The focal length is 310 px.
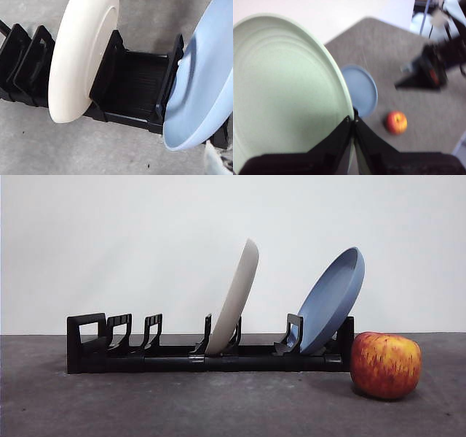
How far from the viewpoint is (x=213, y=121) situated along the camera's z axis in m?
0.258

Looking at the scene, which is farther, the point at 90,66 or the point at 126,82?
the point at 126,82

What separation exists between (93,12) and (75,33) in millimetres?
33

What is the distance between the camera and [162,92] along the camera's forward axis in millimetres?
386

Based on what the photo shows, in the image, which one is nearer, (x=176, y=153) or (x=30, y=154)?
(x=176, y=153)

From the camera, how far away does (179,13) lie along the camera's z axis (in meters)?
0.507

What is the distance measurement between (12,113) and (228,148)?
1.136 feet

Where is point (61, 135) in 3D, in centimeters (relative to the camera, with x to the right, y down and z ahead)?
(-8.4, 7.3, 47.2)

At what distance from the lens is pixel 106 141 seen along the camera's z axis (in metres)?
0.443

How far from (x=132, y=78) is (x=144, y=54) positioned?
0.039 m

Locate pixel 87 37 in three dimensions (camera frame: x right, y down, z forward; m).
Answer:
(-0.030, -0.051, 0.318)

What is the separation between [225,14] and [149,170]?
0.697 ft

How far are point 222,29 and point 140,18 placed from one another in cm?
17.9

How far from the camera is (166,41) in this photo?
1.611ft

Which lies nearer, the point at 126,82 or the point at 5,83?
the point at 126,82

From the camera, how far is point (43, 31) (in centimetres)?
50.6

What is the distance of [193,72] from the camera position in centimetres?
42.3

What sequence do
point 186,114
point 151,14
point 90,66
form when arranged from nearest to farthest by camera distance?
point 90,66 < point 186,114 < point 151,14

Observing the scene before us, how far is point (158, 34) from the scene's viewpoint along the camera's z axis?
1.645 ft

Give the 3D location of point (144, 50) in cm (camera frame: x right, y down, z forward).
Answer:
(4.5, -5.9, 49.7)

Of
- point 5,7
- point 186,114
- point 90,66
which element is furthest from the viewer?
point 5,7

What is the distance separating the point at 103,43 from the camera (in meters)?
0.379

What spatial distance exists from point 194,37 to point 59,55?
0.693 feet
